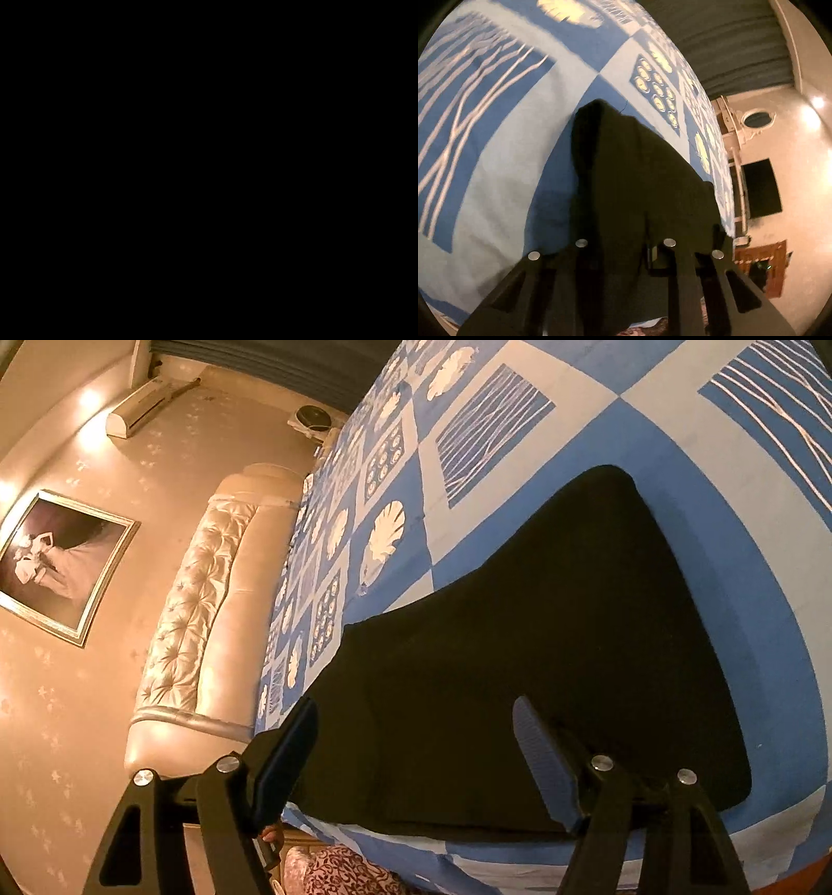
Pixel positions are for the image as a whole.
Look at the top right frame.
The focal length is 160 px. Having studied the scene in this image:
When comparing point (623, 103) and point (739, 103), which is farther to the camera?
point (739, 103)

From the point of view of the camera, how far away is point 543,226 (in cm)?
8.1

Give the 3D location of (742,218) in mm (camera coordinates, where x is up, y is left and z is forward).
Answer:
(-558, -1433, 1493)

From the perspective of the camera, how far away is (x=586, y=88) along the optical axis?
134 millimetres

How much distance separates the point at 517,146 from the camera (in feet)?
0.257

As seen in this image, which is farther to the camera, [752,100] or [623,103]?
[752,100]

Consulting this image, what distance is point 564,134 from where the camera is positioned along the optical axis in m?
0.107

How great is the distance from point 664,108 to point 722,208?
473 mm

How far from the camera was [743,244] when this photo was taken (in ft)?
4.581

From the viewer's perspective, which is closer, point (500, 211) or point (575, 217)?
point (500, 211)

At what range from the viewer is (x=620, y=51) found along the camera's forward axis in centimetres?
21.0

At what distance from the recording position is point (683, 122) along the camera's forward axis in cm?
34.6

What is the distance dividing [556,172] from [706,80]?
3.354 m

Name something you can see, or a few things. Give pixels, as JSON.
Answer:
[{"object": "folded black pants", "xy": [629, 181]}]

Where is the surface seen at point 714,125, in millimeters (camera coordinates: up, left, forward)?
(344, -642, 983)

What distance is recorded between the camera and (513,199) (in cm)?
7.1

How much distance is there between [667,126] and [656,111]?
34mm

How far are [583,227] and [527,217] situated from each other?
38 mm
